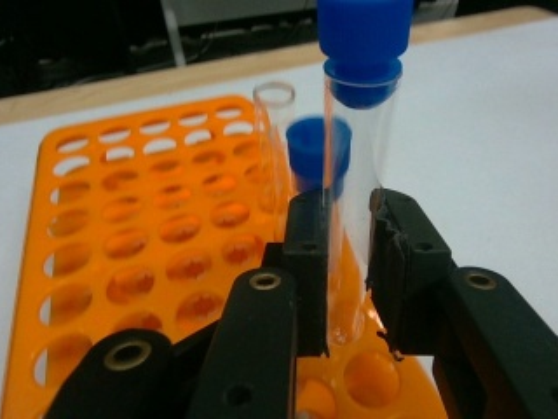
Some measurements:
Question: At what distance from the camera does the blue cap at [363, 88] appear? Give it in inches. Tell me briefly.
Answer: Roughly 2.3 inches.

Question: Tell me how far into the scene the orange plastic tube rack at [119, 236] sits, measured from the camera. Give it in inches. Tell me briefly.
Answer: About 6.7 inches.

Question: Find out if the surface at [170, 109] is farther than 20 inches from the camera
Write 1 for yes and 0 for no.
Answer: 0

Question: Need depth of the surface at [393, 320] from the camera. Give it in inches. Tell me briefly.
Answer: Estimated at 3.1 inches.

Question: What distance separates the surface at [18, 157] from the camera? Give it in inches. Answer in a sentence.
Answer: The surface at [18, 157] sits about 11.7 inches away.

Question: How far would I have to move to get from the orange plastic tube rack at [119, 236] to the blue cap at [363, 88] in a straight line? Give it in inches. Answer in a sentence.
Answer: I'd say 5.6 inches.

